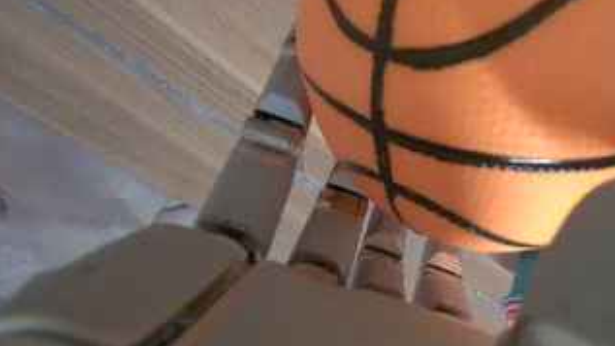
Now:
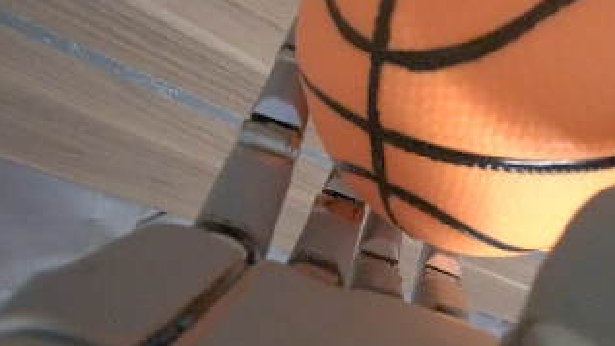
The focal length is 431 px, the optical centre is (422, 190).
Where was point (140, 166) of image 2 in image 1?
[171, 164]
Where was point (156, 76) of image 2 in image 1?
[196, 98]
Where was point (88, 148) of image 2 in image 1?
[128, 139]
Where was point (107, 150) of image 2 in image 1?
[145, 145]
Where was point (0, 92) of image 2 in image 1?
[61, 79]
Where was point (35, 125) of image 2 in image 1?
[86, 110]
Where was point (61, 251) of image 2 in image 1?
[86, 224]
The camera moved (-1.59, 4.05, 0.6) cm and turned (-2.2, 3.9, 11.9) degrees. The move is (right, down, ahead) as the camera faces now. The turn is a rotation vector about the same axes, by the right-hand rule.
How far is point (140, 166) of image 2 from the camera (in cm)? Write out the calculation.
Same point in image 1: (171, 164)
Lens distortion: small
Without the rotation = (171, 164) rotated by (2.2, -3.9, -11.9) degrees = (128, 204)
Disparity in y = 204 - 166 = 38 px
Pixels from centre = 204 - 190 = 14 px
Depth = (focal length * move down - pixels from centre * move ahead) / disparity = (431 * 4.05 - 14 * 0.6) / 38 = (1745.55 - 8.4) / 38 = 1737.15 / 38 = 45.7 cm
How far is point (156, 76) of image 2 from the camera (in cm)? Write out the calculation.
Same point in image 1: (196, 98)
Lens distortion: small, but non-square pixels can throw off triangulation
Depth ~ 33.3 cm
